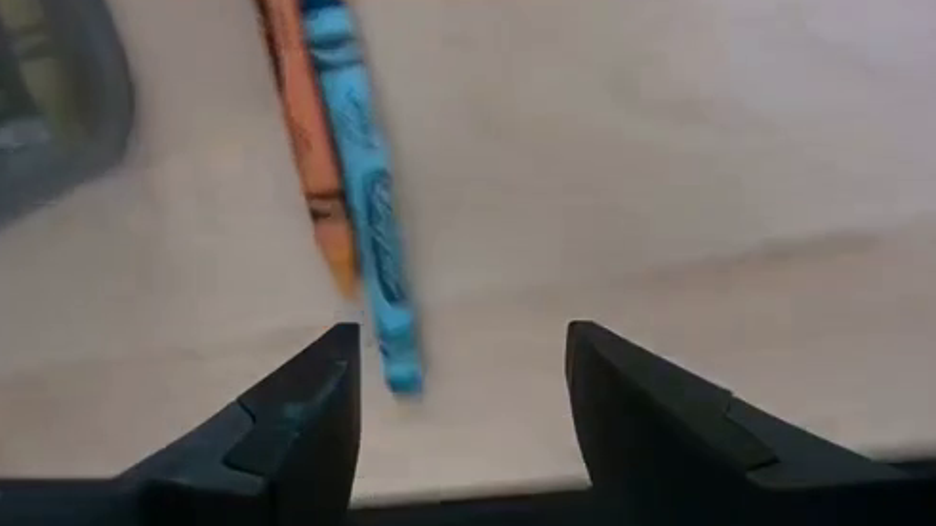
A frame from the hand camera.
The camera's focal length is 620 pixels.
> If detections are sorted by top-left-origin y in ascending order, which comes first, the orange crayon at (292, 80) or the blue crayon at (359, 166)?
the orange crayon
> Suppose a haze effect is added that grows stronger toward the top of the picture; which of the orange crayon at (292, 80) or the blue crayon at (359, 166) looks hazier?
the orange crayon
